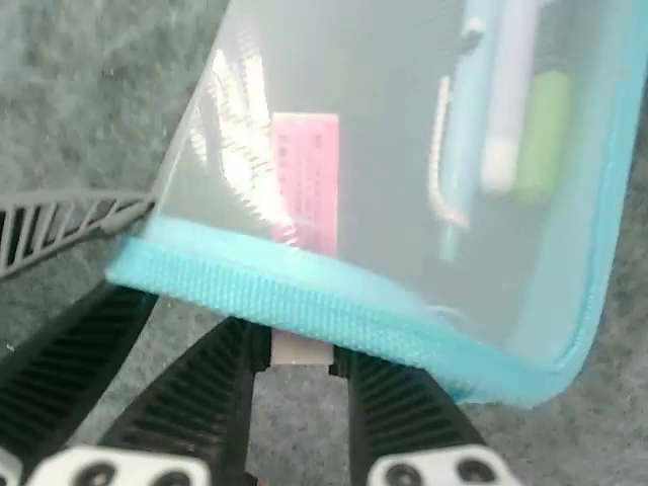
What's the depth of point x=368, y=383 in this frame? 102 millimeters
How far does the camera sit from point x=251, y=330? 108 millimeters
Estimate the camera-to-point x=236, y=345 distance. 104 millimeters
